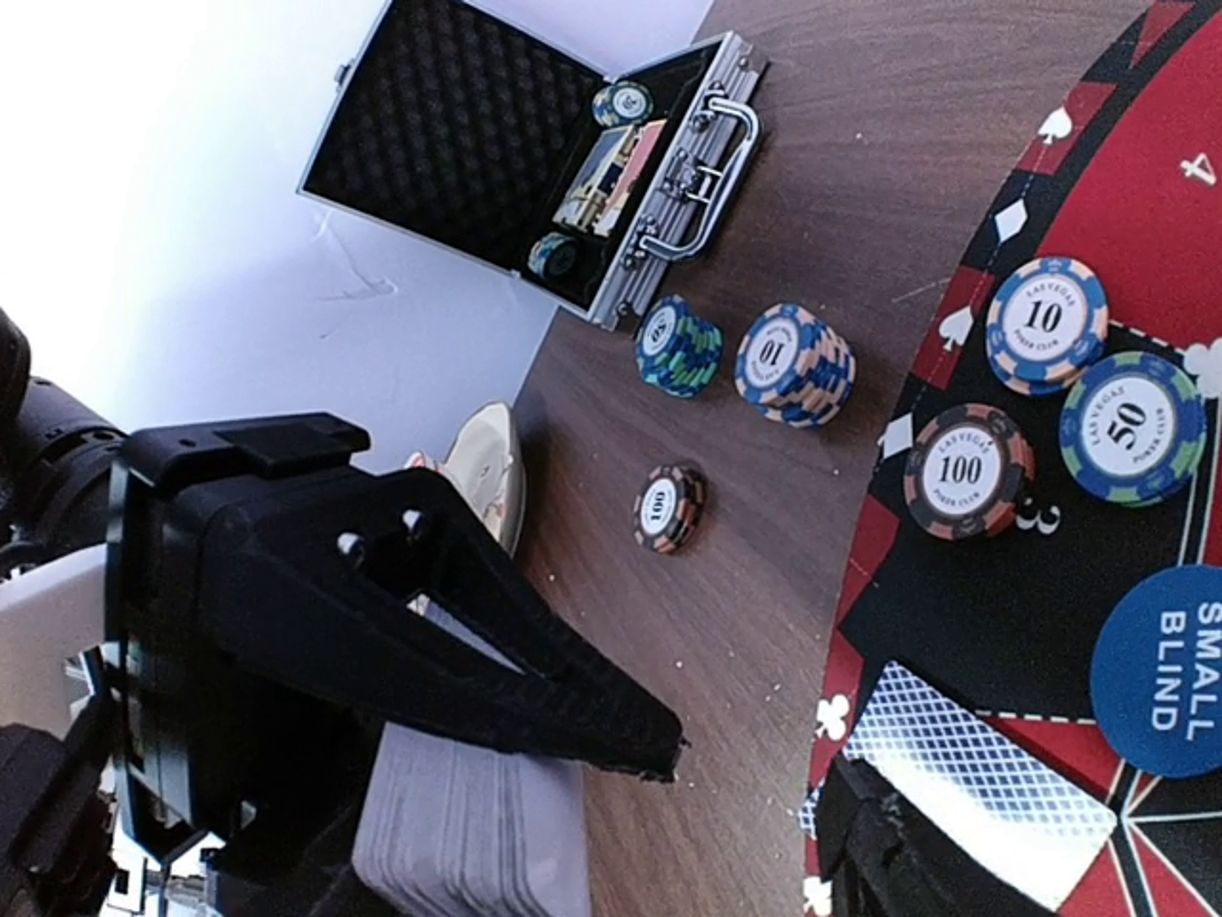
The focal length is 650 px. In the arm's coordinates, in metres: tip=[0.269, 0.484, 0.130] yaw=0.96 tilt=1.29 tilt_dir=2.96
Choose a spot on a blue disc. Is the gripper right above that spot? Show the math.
Blue disc: at (1156, 667)
Spot straight below the gripper: (631, 800)
Gap right in the image ≈ 0.060 m
Gap up in the image ≈ 0.012 m
Image right, in the arm's axes = (cos(yaw), sin(yaw)) = (cos(0.96), sin(0.96)) = (0.574, 0.819)
Image up, in the arm's axes = (-sin(yaw), cos(yaw)) = (-0.819, 0.574)
Move = gap right × image right + gap up × image up = 0.060 × (0.574, 0.819) + 0.012 × (-0.819, 0.574) = (0.025, 0.056) m
Target = tip + move = (0.269, 0.484) + (0.025, 0.056) = (0.294, 0.540) m
Length of the move = √(0.025² + 0.056²) = 0.061 m
Lined up (within 0.02 m)? 0.061 ≥ 0.02, so no
